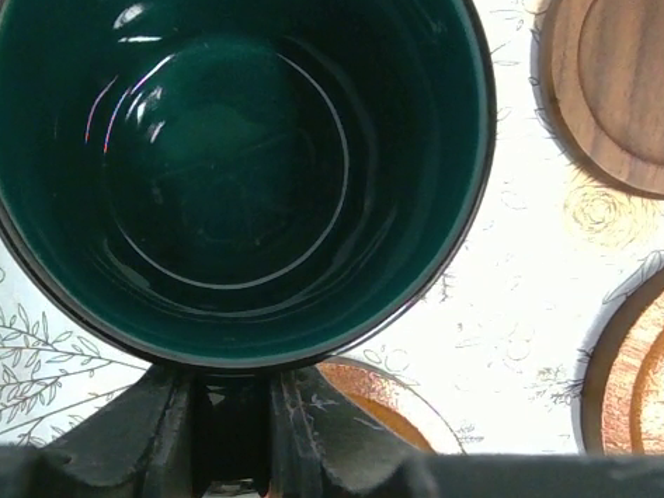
> Give a pixel on a dark green cup, and its distance along the optical axis in centimeters.
x=230, y=139, 13.9 cm
